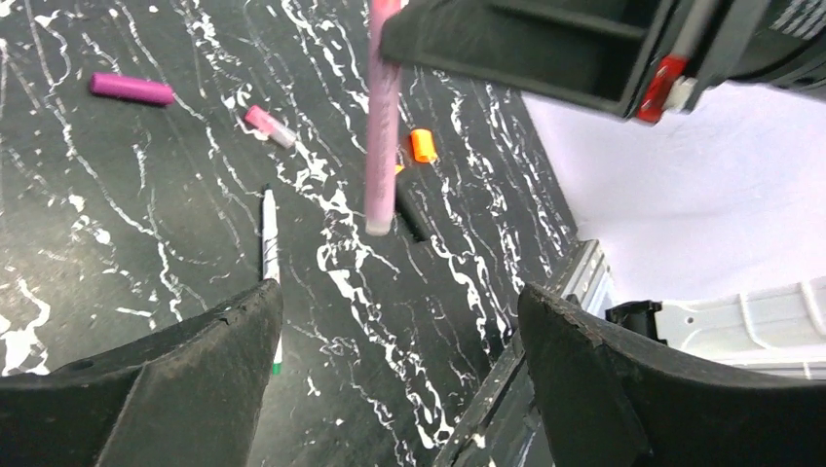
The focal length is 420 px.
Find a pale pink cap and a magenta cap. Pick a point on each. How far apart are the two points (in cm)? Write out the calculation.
Pale pink cap: pixel (271, 126), depth: about 32.1 cm
Magenta cap: pixel (131, 89), depth: about 25.0 cm
Offset across the image: about 6.2 cm
Depth offset = 32.1 - 25.0 = 7.1 cm
Total distance = sqrt(offset across the image^2 + depth offset^2) = sqrt(6.2^2 + 7.1^2) = 9.4 cm
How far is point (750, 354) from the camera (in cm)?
41.9
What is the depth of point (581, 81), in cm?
13.9
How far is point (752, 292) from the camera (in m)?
0.42
